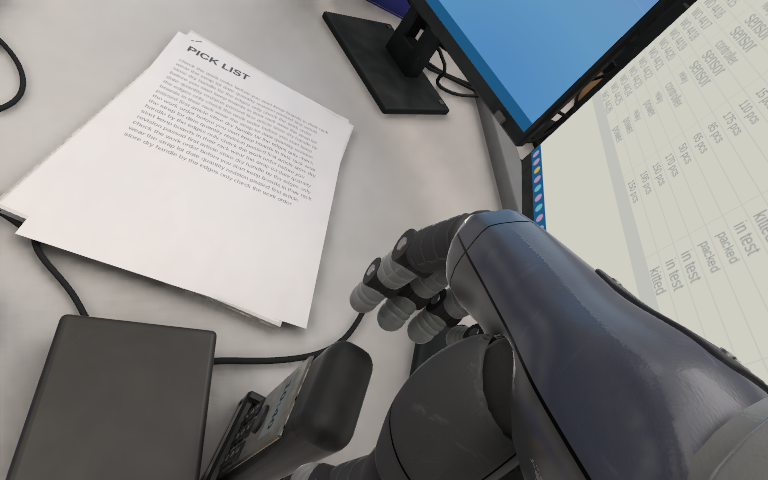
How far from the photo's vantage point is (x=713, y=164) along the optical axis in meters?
0.261

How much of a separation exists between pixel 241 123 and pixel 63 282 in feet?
0.753

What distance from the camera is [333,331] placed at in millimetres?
392

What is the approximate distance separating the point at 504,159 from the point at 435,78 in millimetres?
202

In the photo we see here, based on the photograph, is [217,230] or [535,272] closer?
[535,272]

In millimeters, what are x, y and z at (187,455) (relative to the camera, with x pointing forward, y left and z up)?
(257, 113, -124)

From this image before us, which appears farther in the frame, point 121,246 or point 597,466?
point 121,246

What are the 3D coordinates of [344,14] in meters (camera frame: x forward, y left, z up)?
(0.719, 0.064, 0.363)

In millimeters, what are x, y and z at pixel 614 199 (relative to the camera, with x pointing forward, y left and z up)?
(323, -167, 29)

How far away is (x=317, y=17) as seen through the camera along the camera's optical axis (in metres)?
0.670

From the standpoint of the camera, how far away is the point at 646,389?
6.9 cm

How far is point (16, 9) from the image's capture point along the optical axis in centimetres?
40.6

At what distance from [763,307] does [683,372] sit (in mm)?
176

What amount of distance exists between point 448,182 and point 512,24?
0.675ft

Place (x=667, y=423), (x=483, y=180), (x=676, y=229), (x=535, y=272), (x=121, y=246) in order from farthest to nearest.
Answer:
(x=483, y=180)
(x=121, y=246)
(x=676, y=229)
(x=535, y=272)
(x=667, y=423)

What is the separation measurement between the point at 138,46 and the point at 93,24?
1.67 inches

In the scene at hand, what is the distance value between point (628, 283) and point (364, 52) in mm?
525

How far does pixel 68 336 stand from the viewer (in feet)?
0.848

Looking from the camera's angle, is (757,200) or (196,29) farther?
(196,29)

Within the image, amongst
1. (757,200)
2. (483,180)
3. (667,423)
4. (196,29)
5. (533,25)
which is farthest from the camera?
(483,180)

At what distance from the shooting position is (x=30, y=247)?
0.306 metres

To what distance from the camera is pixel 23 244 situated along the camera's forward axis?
0.305 metres

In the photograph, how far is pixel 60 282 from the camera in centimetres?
30.0
